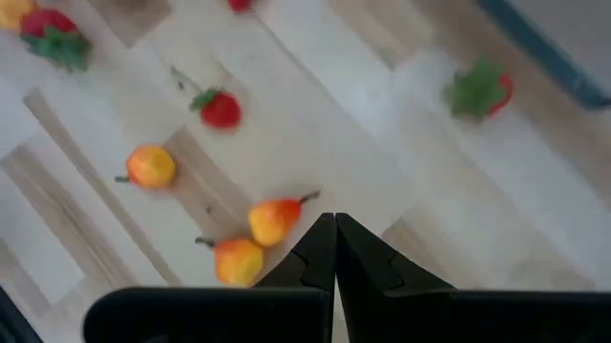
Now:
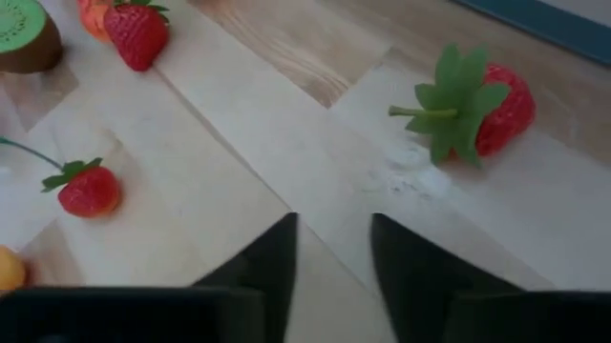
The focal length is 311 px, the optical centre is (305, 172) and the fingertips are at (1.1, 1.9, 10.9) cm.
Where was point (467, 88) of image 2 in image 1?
[488, 84]
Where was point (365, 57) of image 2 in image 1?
[418, 37]
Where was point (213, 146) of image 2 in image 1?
[310, 86]
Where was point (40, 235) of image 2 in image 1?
[173, 137]
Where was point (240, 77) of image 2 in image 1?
[327, 34]
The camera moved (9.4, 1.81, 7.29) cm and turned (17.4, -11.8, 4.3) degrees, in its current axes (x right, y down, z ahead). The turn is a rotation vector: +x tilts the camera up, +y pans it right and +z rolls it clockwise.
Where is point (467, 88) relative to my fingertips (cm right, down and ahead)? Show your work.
Match in image 1: (488, 84)
Lens distortion: small
Without the rotation = (488, 84) rotated by (-17.4, 11.8, -4.3) degrees = (570, 158)
Shift in x = 570 - 467 = 103 px
Pixels from centre = 570 - 305 = 265 px
Depth = (focal length · move right - pixels from centre · move ahead) / shift = (311 · 9.4 - 265 · 7.29) / 103 = (2923.4 - 1931.85) / 103 = 991.55 / 103 = 9.6 cm
Right of the camera = (x - centre x) · depth / focal length = (467 - 305) · 9.6 / 311 = 5.0 cm
Down from the camera = (y - centre y) · depth / focal length = (88 - 172) · 9.6 / 311 = -2.6 cm
From the fingertips = (right, down, depth) - fingertips = (5.0, -2.6, 9.6) - (1.1, 1.9, 10.9) = (3.9, -4.5, -1.3) cm
If I closed now, would that point be between the fingertips? no
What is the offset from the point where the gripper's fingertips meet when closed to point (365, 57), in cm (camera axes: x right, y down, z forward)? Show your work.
Match in image 1: (418, 37)
Lens distortion: small
Without the rotation = (418, 37) rotated by (-17.4, 11.8, -4.3) degrees = (476, 121)
Shift in x = 476 - 365 = 111 px
Pixels from centre = 476 - 305 = 171 px
Depth = (focal length · move right - pixels from centre · move ahead) / shift = (311 · 9.4 - 171 · 7.29) / 111 = (2923.4 - 1246.59) / 111 = 1676.81 / 111 = 15.1 cm
Right of the camera = (x - centre x) · depth / focal length = (365 - 305) · 15.1 / 311 = 2.9 cm
Down from the camera = (y - centre y) · depth / focal length = (57 - 172) · 15.1 / 311 = -5.6 cm
From the fingertips = (right, down, depth) - fingertips = (2.9, -5.6, 15.1) - (1.1, 1.9, 10.9) = (1.8, -7.5, 4.2) cm
If I closed now, would that point be between the fingertips? no
